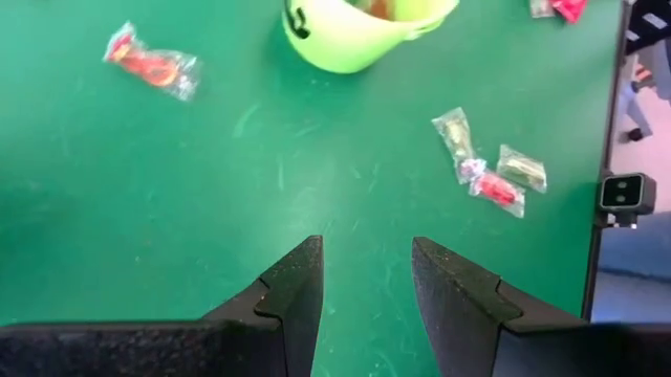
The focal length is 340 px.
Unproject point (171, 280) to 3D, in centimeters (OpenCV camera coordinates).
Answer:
(-13.9, 7.3, 28.0)

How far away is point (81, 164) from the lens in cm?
26.9

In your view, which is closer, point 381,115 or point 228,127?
point 228,127

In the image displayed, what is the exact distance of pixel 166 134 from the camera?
0.291 m

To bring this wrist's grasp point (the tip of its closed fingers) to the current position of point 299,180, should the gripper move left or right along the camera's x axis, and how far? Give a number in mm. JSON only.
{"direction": "left", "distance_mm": 47}

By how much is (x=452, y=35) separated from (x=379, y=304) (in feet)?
1.036

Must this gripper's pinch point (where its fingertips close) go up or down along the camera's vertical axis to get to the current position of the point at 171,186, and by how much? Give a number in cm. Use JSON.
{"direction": "up", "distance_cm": 2.3}

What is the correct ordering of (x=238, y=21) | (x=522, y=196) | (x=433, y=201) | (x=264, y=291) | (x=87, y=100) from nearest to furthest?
(x=264, y=291) < (x=87, y=100) < (x=238, y=21) < (x=433, y=201) < (x=522, y=196)

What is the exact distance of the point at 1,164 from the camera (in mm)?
253

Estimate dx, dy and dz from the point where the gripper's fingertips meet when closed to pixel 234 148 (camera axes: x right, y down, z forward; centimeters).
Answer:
(-10.4, -5.8, 19.7)

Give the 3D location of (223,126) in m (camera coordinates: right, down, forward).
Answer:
(-0.104, -0.059, 0.306)

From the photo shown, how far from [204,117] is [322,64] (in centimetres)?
12.2

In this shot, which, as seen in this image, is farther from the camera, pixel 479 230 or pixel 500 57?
pixel 500 57

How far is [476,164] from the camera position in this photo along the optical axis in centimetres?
38.2

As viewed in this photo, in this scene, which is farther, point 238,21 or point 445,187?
point 445,187

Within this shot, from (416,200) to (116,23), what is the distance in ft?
1.052

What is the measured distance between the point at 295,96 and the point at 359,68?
7.0 centimetres

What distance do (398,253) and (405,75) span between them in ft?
0.629

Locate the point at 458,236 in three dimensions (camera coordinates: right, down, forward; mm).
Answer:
(131, 48, 369)

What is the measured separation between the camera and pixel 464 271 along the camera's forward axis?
0.261 ft

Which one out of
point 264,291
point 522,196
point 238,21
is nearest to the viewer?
point 264,291

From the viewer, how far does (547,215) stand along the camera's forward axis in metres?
0.410

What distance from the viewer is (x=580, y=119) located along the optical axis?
1.459 feet

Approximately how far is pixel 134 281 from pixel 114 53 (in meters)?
0.185

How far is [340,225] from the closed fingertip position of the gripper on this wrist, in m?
0.221

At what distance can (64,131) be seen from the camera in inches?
10.55

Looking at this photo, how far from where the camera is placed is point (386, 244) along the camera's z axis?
0.342 meters
